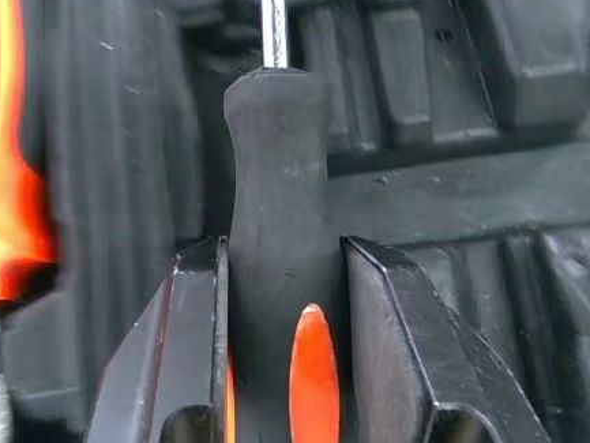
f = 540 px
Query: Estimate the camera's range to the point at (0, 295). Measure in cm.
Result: 9.7 cm
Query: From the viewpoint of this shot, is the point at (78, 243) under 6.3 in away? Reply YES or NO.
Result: YES
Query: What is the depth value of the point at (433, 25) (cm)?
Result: 11.4 cm
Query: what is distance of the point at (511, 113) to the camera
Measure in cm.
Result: 11.1 cm
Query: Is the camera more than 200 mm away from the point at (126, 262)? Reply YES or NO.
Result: NO
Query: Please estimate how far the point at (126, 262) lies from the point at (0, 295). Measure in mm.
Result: 27 mm
